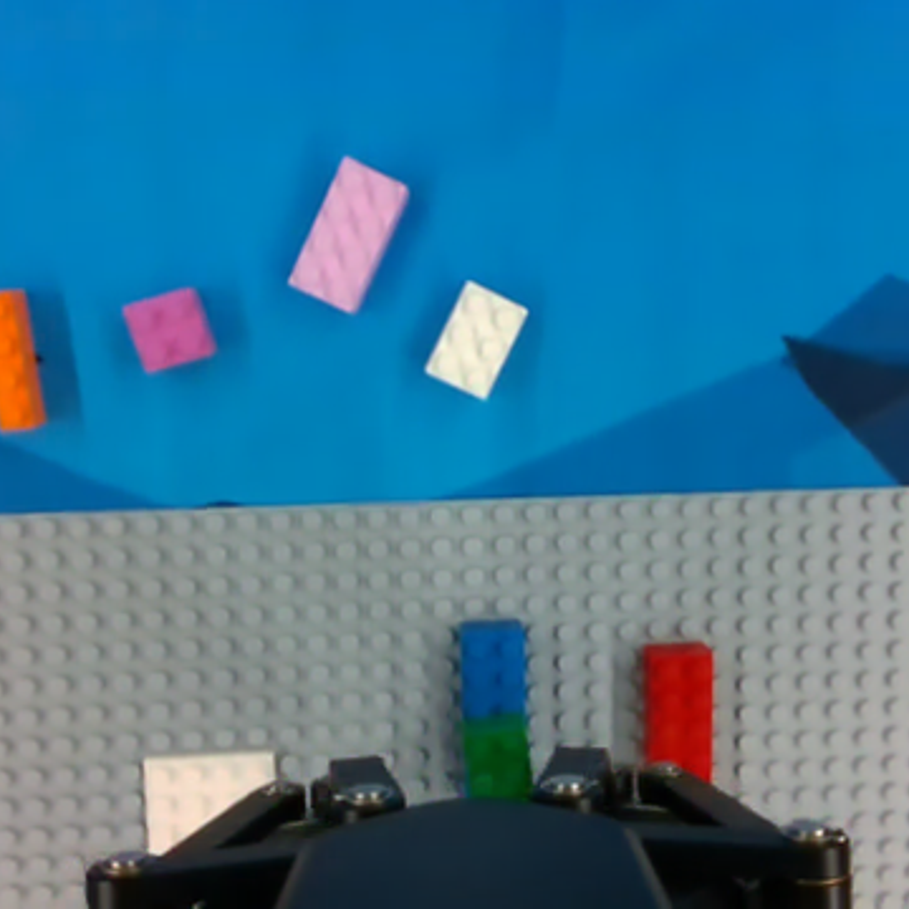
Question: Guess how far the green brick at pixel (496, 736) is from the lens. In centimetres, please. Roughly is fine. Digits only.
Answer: 28

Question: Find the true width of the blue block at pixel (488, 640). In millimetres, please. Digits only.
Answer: 16

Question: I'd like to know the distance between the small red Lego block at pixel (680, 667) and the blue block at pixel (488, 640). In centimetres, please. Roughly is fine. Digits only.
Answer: 5

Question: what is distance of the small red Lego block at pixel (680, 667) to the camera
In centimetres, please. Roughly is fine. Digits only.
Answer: 29

